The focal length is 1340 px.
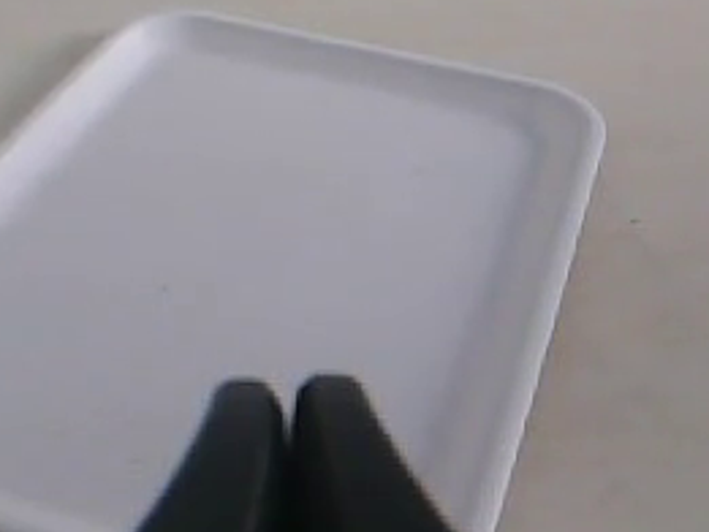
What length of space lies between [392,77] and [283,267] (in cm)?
12.3

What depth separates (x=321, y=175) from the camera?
473 millimetres

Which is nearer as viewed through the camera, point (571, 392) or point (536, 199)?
point (571, 392)

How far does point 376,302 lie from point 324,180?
66 mm

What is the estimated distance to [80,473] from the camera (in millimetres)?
360

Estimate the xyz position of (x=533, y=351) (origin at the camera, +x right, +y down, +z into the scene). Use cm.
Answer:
(5.2, 2.5, 39.9)

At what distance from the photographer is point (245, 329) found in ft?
1.33

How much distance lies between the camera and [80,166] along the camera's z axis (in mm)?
466

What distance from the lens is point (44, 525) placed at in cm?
34.1

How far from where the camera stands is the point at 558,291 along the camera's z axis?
16.57 inches

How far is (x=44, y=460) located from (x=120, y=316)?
6.0 centimetres

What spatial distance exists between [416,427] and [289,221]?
99mm

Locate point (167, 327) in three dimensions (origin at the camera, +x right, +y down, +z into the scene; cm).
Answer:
(-5.6, 1.8, 40.5)

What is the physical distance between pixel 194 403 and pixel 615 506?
0.385 ft

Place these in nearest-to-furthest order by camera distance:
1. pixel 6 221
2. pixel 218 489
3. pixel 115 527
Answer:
pixel 218 489 → pixel 115 527 → pixel 6 221

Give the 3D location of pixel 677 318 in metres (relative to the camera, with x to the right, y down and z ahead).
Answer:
(0.100, 0.016, 0.426)

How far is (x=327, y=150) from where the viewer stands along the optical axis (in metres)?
0.48

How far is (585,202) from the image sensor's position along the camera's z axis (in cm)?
45.8

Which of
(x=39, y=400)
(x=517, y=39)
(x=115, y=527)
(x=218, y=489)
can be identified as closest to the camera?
(x=218, y=489)

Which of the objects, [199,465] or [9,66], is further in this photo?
[9,66]

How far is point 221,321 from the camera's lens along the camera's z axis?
40.9 cm

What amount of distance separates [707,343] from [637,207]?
0.226 ft

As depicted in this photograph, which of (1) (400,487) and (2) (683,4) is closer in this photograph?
(1) (400,487)
